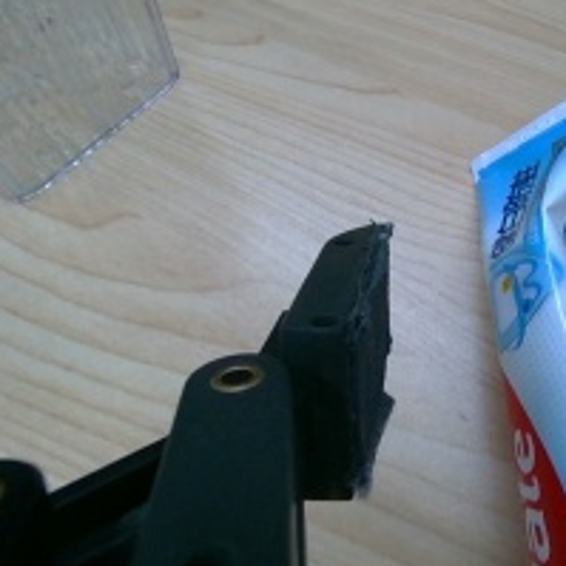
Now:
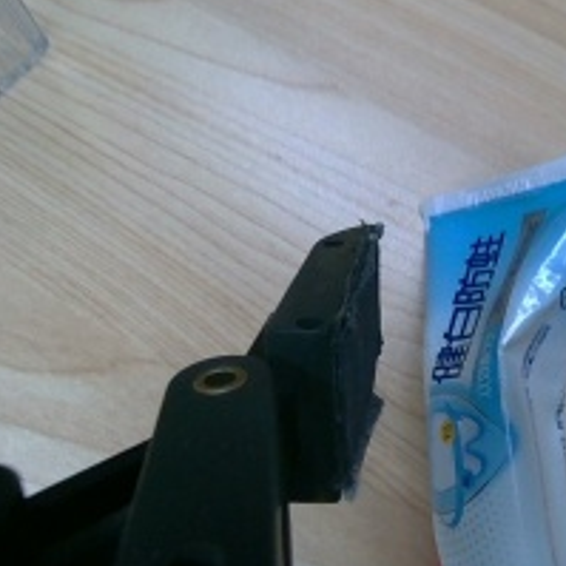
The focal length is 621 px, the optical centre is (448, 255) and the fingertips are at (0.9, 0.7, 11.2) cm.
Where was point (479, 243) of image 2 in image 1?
[519, 172]
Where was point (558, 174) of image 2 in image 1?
out of view
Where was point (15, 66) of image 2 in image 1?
[156, 89]
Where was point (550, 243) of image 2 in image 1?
out of view
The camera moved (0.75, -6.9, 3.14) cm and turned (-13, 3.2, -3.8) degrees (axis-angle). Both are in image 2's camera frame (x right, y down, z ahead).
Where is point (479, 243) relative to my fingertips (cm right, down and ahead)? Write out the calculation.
In image 1: (519, 172)
Lens distortion: small
With the camera's turn undone = (519, 172) rotated by (13, -3.2, 3.8) degrees = (497, 26)
Shift in y = 26 - 243 = -217 px
Pixels from centre = 26 - 255 = -229 px
Depth = (focal length * move down - pixels from centre * move ahead) / shift = (621 * (-6.9) - (-229) * 3.14) / (-217) = (-4284.9 - (-719.06)) / (-217) = -3565.84 / (-217) = 16.4 cm
Right of the camera = (x - centre x) * depth / focal length = (479 - 448) * 16.4 / 621 = 0.8 cm
Down from the camera = (y - centre y) * depth / focal length = (243 - 255) * 16.4 / 621 = -0.3 cm
From the fingertips = (right, down, depth) - fingertips = (0.8, -0.3, 16.4) - (0.9, 0.7, 11.2) = (-0.1, -1.0, 5.2) cm
Between the fingers? no
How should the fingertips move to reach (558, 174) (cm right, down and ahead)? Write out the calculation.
In image 1: out of view, so can't triangulate
Depth by eye: about 15.2 cm
Right of the camera = (x - centre x) * depth / focal length = (558 - 448) * 15.2 / 621 = 2.7 cm
Down from the camera = (y - centre y) * depth / focal length = (174 - 255) * 15.2 / 621 = -2.0 cm
From the fingertips = (right, down, depth) - fingertips = (2.7, -2.0, 15.2) - (0.9, 0.7, 11.2) = (1.8, -2.7, 4.0) cm
Between the fingers? no
